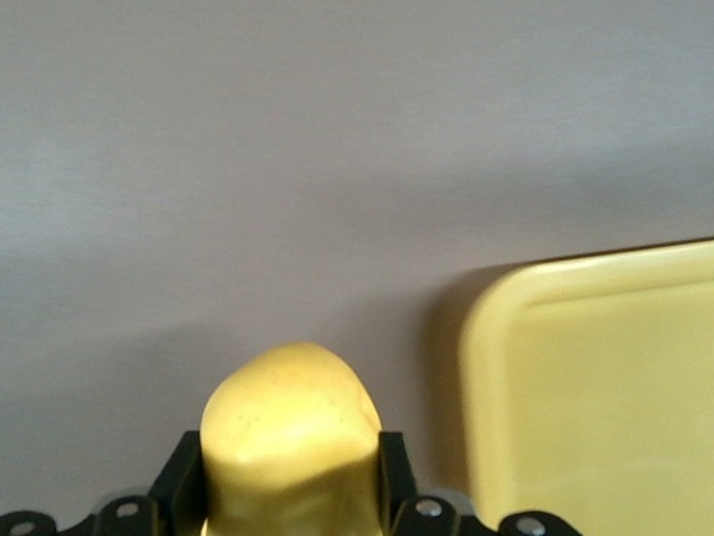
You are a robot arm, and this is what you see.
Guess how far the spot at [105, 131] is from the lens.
23.8 centimetres
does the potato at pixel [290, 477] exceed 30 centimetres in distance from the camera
No
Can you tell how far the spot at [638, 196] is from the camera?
26.2 centimetres
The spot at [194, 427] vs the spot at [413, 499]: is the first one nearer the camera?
No
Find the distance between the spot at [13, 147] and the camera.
23.5 centimetres
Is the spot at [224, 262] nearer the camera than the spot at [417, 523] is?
No
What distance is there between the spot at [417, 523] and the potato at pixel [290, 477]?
3.8 centimetres
